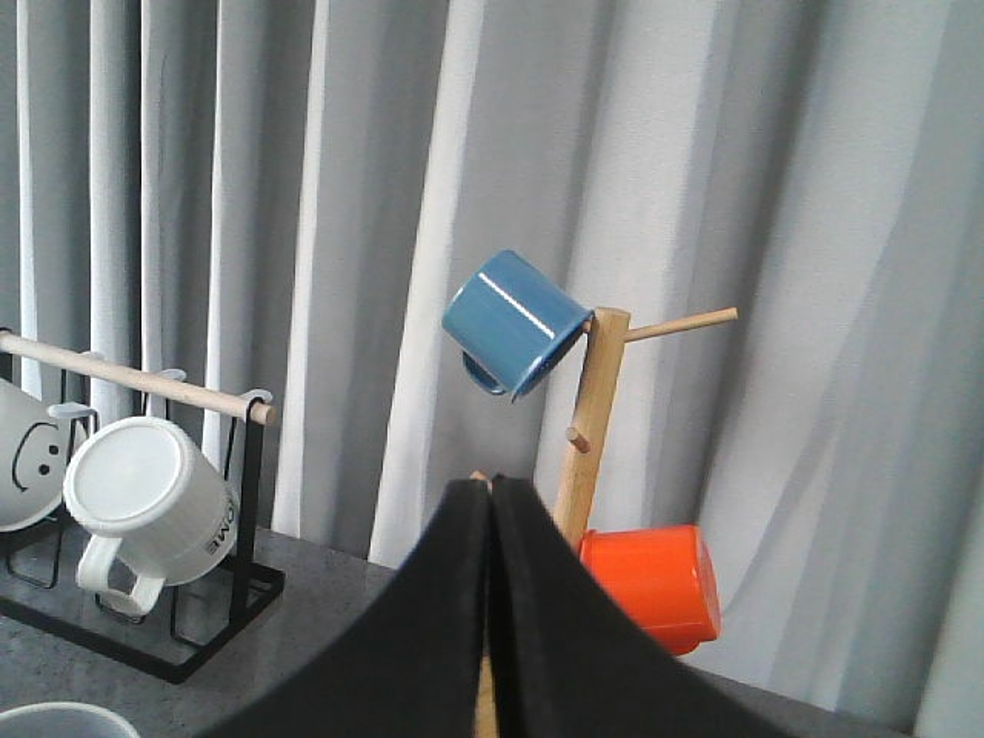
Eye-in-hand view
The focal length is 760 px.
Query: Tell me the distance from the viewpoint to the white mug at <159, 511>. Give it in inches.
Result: 17.7
